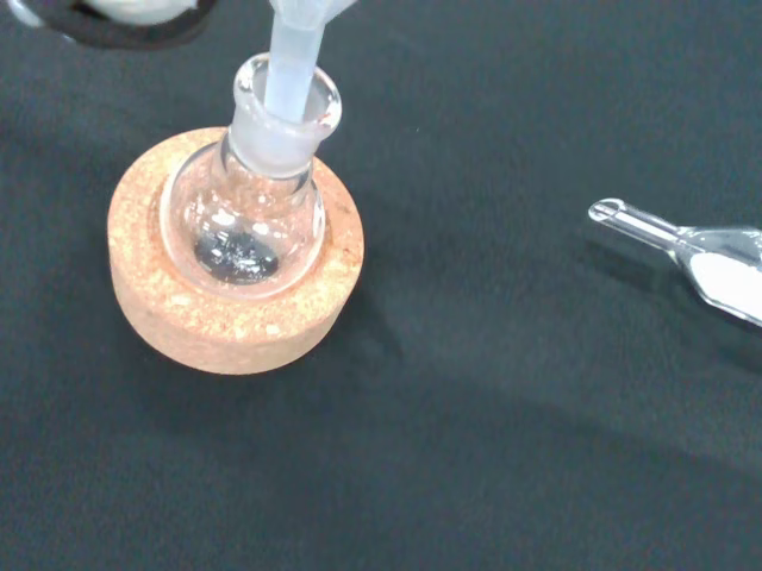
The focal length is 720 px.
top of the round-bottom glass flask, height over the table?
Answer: 9.1 cm
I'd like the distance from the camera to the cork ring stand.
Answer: 20.9 cm
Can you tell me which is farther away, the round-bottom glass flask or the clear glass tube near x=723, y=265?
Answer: the clear glass tube
